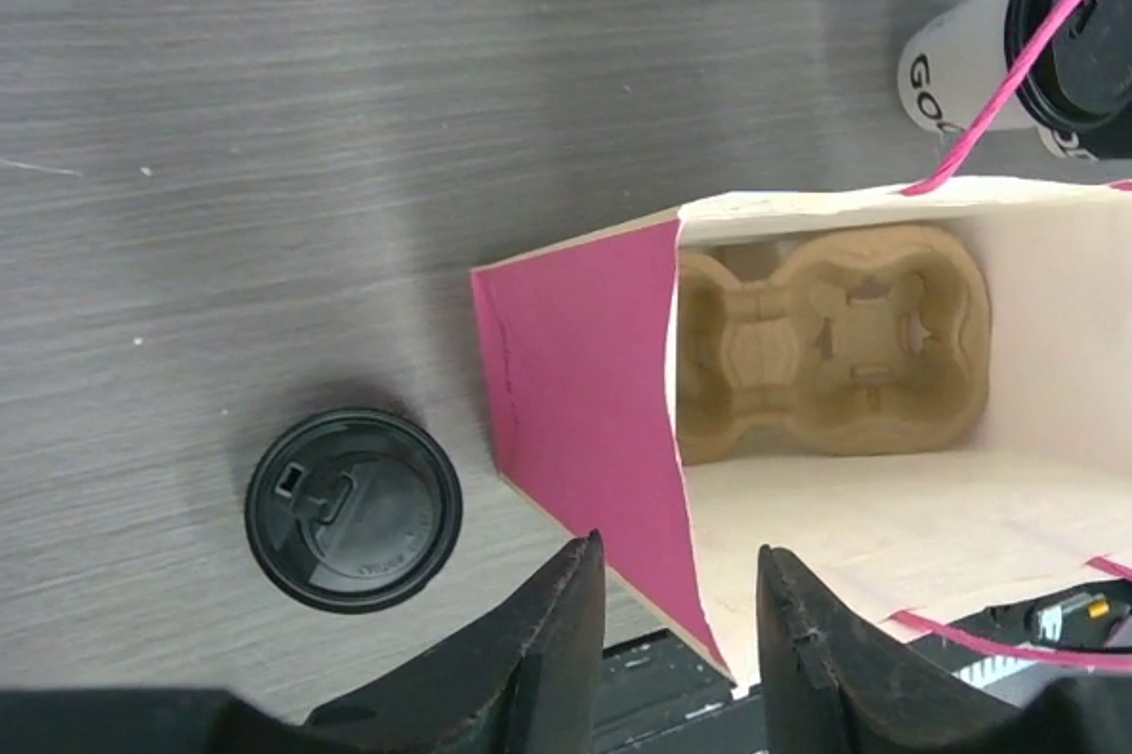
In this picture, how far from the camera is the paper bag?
321 mm

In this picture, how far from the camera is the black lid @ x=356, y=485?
379 mm

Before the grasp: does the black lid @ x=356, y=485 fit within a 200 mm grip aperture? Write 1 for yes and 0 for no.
1

